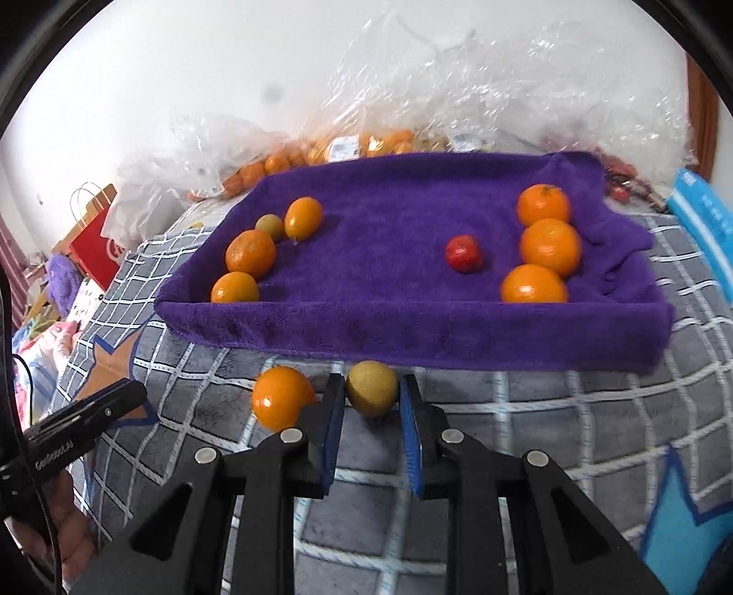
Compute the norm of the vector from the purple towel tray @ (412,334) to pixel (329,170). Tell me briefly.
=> approx 226 millimeters
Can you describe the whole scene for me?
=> A tray covered in purple cloth sits on a grey cloth with white checked lines and star shapes, holding several orange fruits, a small greenish one and a red one. In front of it, a black gripper has a yellowish-green fruit between its jaws, with an orange fruit lying beside it. Clear plastic bags, some with more orange fruits inside, are behind the tray against a white wall.
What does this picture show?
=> A black gripper holds a small yellowish-green fruit in front of a purple cloth-lined tray with orange fruits in it, on a grey checked cloth.
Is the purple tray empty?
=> No, there are fruits in it.
